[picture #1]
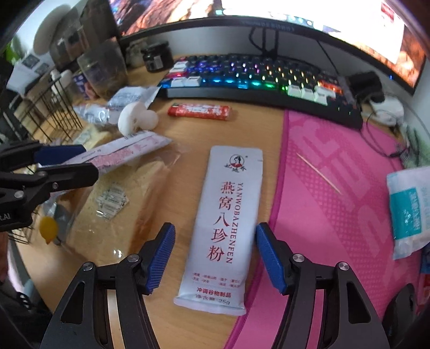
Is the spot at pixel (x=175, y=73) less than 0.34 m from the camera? Yep
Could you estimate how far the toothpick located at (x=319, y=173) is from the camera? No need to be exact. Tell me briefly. 0.14 m from the camera.
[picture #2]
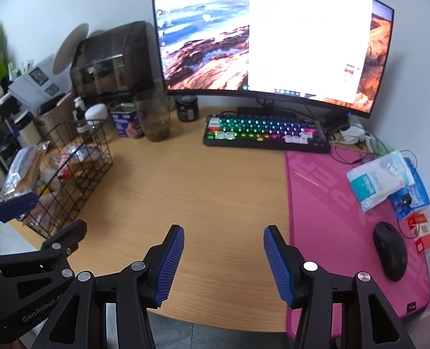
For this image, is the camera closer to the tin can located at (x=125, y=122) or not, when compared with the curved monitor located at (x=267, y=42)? Nope
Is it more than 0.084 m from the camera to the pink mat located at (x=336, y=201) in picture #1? Yep
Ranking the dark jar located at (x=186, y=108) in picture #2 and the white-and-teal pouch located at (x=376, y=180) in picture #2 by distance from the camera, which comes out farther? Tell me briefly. Probably the dark jar.
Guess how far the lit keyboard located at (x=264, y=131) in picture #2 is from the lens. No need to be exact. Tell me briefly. Close to 0.44 m.
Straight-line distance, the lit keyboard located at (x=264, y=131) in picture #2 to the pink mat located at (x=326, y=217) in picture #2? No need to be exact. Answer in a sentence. They're about 0.24 m apart.
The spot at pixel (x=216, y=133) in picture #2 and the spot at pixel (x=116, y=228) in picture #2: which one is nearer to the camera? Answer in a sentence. The spot at pixel (x=116, y=228) in picture #2 sits closer.
